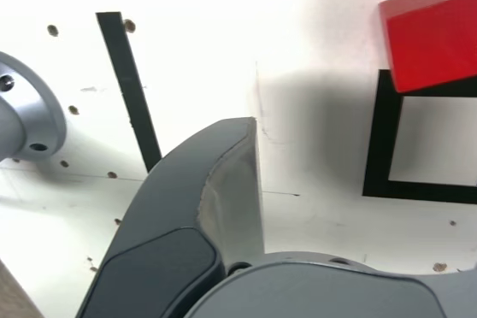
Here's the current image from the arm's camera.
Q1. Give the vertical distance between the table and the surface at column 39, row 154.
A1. Around 0.6 inches.

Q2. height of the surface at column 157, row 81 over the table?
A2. Around 0.0 inches.

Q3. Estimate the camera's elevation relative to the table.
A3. Around 8.5 inches.

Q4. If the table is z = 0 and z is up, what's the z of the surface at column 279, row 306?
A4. Around 7.3 inches.

